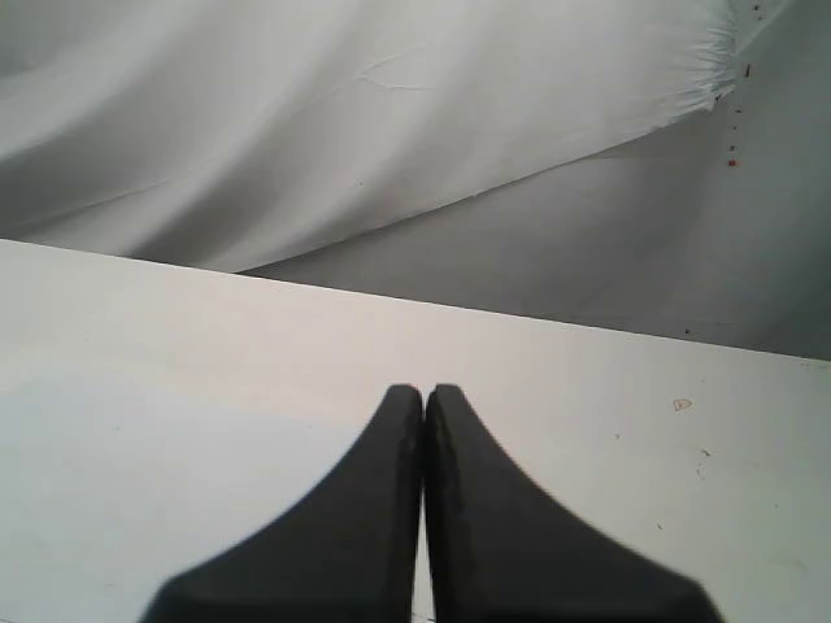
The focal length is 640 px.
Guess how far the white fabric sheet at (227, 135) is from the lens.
105.9 centimeters.
